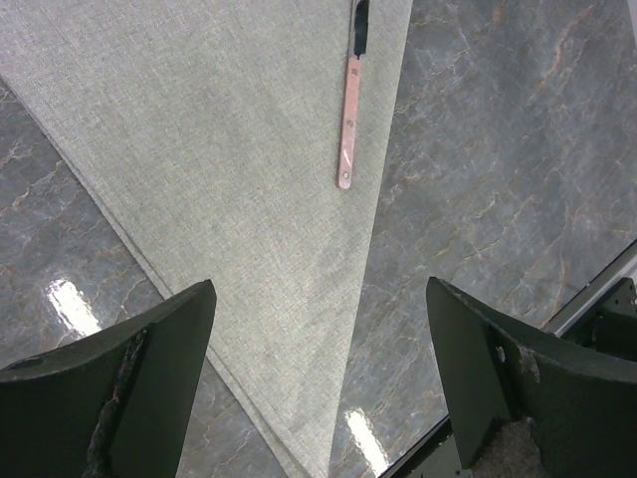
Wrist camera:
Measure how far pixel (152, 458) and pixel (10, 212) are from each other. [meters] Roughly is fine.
0.23 meters
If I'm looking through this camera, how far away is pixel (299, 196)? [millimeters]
334 millimeters
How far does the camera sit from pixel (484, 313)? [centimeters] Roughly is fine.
11 centimeters
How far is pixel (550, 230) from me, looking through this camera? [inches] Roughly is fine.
19 inches
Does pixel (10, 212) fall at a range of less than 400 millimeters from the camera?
yep
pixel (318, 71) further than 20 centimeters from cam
yep
